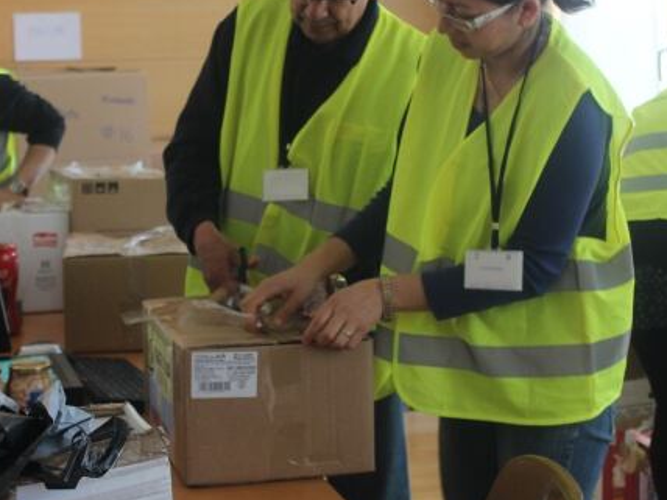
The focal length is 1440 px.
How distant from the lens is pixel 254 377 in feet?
6.23

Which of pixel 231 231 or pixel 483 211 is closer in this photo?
pixel 483 211

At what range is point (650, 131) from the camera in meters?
3.30

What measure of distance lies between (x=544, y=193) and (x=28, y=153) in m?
2.33

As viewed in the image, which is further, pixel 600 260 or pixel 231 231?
pixel 231 231

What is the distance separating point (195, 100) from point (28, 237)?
837mm

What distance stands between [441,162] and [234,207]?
0.49 meters

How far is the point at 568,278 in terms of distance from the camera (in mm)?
2085

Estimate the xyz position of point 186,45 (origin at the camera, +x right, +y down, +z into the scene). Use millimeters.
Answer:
(-662, -918, 6460)

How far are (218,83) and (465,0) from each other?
2.09 feet

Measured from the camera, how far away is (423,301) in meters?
2.06

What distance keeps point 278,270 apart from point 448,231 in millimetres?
407

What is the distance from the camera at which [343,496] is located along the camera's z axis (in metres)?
2.35

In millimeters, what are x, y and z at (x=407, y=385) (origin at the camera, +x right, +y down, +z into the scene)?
(110, 202, 2147)

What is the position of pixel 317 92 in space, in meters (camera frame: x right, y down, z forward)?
(-0.03, -0.26, 2.41)

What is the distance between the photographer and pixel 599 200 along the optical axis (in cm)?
211

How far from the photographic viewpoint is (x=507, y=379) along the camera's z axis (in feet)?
6.85

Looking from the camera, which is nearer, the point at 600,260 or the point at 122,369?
the point at 600,260

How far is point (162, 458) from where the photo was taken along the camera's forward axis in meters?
1.53

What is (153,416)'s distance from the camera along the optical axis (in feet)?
7.04

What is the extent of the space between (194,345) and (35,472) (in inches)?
17.4
